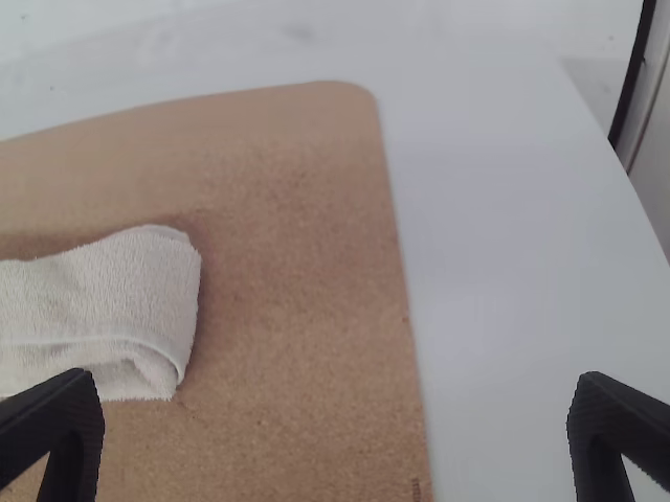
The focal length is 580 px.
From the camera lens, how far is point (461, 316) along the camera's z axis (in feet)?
1.054

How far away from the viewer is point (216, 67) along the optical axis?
493 mm

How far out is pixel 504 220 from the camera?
1.183 ft

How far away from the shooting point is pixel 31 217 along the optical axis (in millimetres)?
398

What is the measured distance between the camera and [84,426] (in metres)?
0.091

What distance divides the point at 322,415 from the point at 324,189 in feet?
0.520

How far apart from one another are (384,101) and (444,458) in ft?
0.926

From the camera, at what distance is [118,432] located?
28.8 centimetres

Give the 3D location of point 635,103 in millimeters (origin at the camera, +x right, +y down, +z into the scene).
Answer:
(545, -300, 901)

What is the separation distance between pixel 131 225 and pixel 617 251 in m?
0.330

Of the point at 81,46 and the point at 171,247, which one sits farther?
the point at 81,46

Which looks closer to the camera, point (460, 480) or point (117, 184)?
point (460, 480)

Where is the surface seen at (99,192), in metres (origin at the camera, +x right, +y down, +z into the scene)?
(-0.185, -0.054, 0.403)

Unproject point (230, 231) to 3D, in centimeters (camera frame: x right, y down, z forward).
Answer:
(-7.2, -2.1, 36.9)

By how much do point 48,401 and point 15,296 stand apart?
26.3cm

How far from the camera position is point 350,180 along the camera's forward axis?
0.387 meters

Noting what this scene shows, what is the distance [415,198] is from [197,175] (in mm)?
156

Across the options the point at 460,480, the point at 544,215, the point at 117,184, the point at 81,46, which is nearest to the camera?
the point at 460,480

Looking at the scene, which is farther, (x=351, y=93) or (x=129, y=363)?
(x=351, y=93)

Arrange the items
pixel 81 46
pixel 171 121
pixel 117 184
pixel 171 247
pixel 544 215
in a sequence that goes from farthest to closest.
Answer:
pixel 81 46 > pixel 171 121 > pixel 117 184 > pixel 544 215 > pixel 171 247

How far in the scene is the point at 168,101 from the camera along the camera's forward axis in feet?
1.524

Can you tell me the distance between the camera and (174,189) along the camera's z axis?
1.299 feet

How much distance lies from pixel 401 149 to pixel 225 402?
0.712ft
